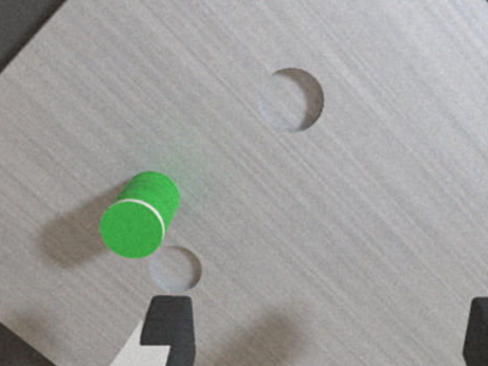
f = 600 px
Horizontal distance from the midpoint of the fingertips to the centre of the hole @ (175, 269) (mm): 44
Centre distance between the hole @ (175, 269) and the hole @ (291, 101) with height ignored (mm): 61
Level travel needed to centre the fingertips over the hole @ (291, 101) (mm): 43
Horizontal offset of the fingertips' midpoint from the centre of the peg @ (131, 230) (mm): 51
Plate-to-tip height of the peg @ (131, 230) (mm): 23
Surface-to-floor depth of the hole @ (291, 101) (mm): 5
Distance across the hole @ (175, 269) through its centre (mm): 16
